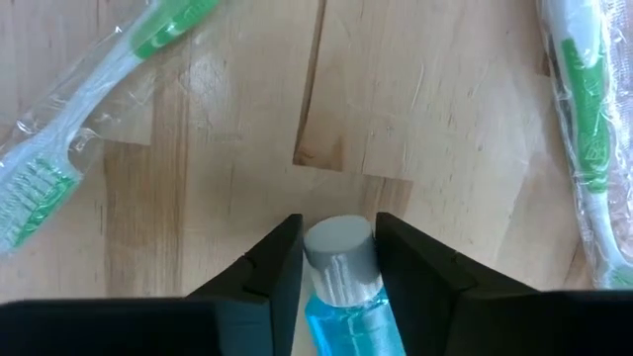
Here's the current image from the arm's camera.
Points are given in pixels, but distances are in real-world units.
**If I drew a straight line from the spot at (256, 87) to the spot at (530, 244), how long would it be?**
Best guess: 12 centimetres.

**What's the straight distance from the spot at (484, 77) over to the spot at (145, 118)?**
About 11 centimetres apart.

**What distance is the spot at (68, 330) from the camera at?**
Roughly 4 centimetres.

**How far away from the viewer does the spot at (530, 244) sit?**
Estimated at 13 centimetres.

